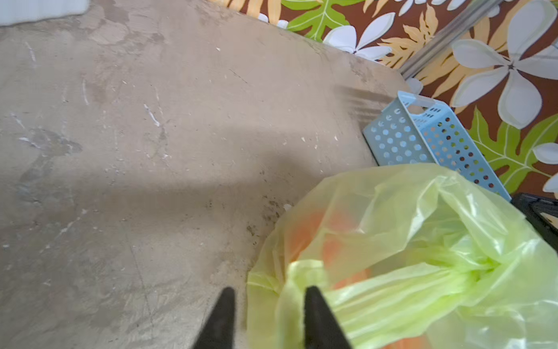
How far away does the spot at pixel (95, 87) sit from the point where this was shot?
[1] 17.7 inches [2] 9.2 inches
[2] 9.2 inches
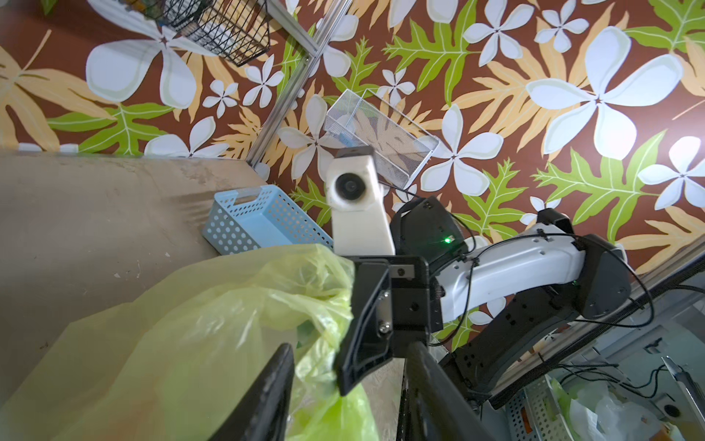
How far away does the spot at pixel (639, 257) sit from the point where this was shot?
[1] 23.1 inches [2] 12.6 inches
[1] 23.1 inches
